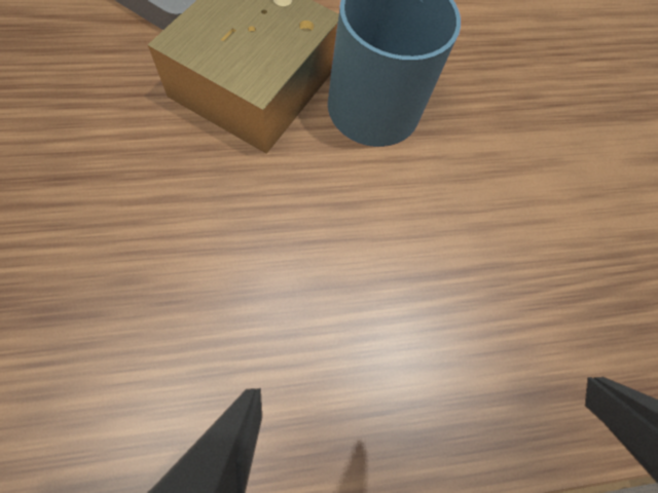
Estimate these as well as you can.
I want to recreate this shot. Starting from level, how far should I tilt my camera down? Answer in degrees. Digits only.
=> 68
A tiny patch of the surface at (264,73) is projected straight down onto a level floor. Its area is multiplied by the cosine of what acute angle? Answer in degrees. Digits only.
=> 0
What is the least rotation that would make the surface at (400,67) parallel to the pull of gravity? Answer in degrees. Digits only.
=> 0
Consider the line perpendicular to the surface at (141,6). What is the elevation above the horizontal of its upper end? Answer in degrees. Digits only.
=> 0
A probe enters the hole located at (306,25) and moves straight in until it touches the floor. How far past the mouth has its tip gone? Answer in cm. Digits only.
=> 0.7
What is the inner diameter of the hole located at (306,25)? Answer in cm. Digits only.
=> 1.2
